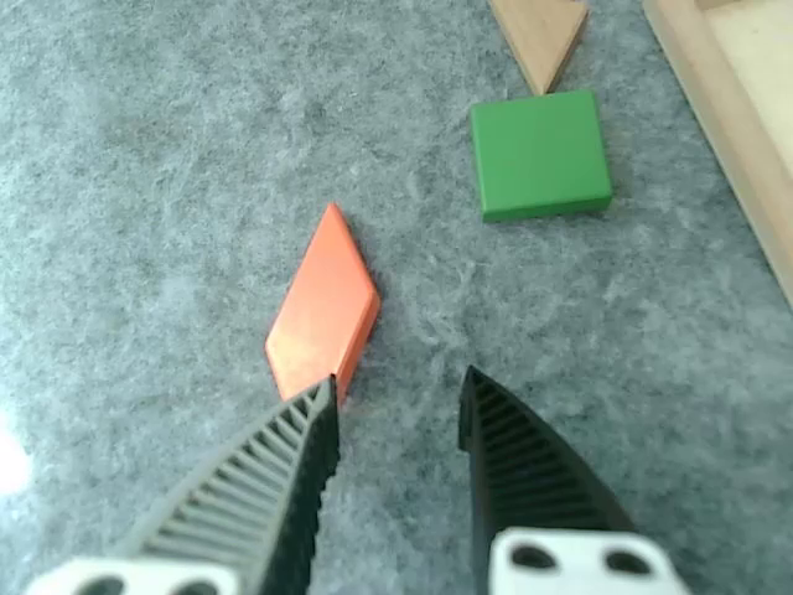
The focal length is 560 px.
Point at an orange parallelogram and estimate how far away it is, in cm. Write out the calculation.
Location: (325, 311)
Edges: (287, 293), (372, 328)
Size in the image = √((372 − 287)² + (328 − 293)²) = 92 px
Physical size ≈ 2.5 cm
Distance from the camera = focal length × physical size / size in the image = 560 × 2.5 / 92 = 15.2 cm
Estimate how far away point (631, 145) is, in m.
0.151
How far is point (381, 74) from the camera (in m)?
0.169
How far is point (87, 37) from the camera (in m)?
0.193
